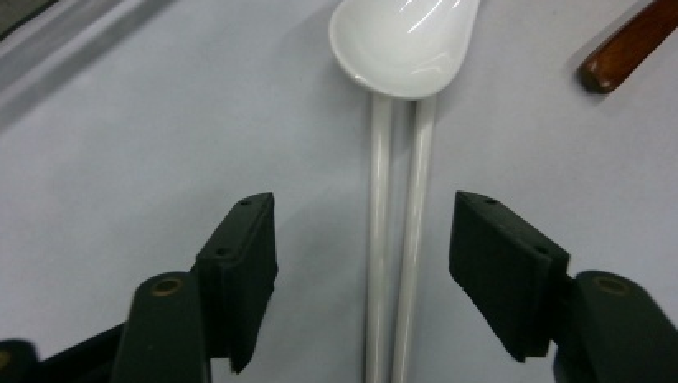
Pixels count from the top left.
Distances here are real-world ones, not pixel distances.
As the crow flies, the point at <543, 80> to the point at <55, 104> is 18.2 cm.
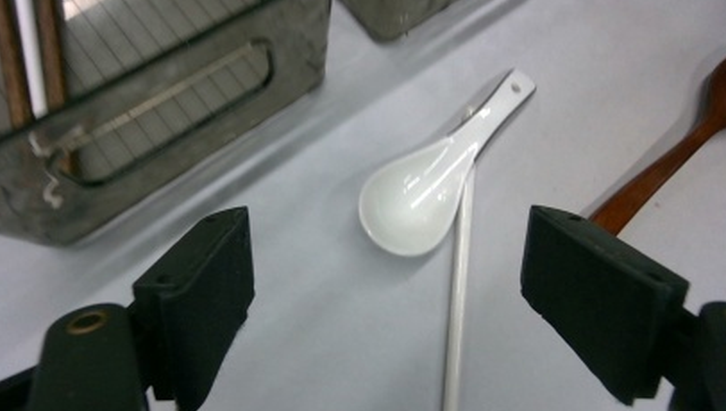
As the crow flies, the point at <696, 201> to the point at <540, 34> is 12.6 cm.
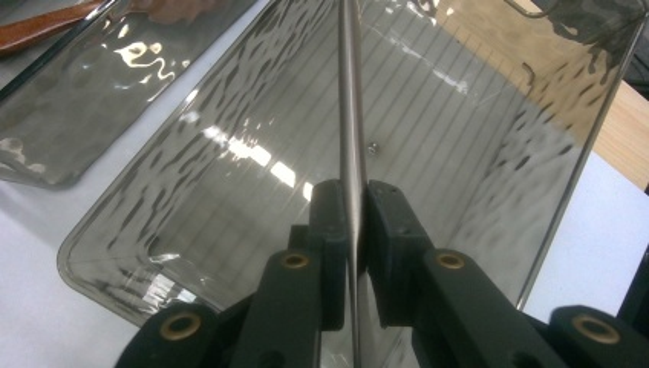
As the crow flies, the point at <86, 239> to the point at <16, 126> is 5.3 cm.
